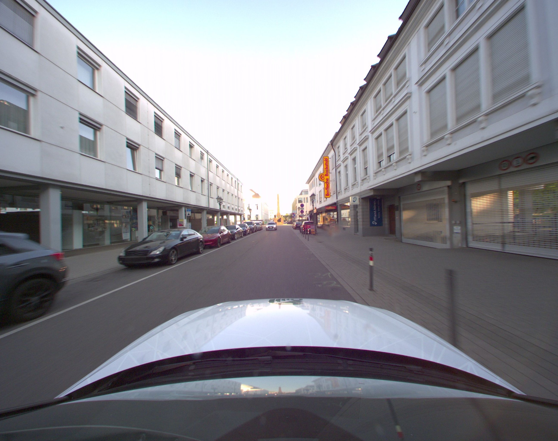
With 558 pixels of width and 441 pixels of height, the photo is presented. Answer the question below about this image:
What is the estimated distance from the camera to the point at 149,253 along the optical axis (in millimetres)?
7471

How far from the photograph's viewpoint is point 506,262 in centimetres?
647

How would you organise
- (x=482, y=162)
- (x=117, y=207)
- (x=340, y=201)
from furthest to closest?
(x=340, y=201) → (x=117, y=207) → (x=482, y=162)

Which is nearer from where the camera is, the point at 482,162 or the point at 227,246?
the point at 482,162

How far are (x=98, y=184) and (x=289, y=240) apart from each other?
41.9 ft

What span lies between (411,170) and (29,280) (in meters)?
13.4

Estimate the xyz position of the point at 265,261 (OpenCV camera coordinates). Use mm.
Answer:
(-675, 1610, 8024)

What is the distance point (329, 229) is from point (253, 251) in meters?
17.3

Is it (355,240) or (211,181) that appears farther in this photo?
(211,181)

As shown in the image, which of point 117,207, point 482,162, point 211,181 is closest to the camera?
point 482,162

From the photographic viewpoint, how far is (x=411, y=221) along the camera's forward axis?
50.9 feet

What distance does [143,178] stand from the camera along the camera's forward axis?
51.5 feet

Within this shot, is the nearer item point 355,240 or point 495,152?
point 495,152

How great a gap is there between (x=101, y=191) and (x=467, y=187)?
63.6ft

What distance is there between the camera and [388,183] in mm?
13411

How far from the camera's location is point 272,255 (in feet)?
31.1

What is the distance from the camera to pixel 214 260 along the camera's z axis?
866cm

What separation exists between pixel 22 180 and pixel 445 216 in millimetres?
19853

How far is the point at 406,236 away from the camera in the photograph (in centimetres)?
1486

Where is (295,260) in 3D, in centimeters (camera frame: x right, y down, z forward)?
(48, 158, 808)

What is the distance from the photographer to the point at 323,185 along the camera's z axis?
3519cm

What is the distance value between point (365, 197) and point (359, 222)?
7.15 feet

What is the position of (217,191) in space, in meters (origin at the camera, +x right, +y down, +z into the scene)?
(-10.81, -4.48, 34.54)
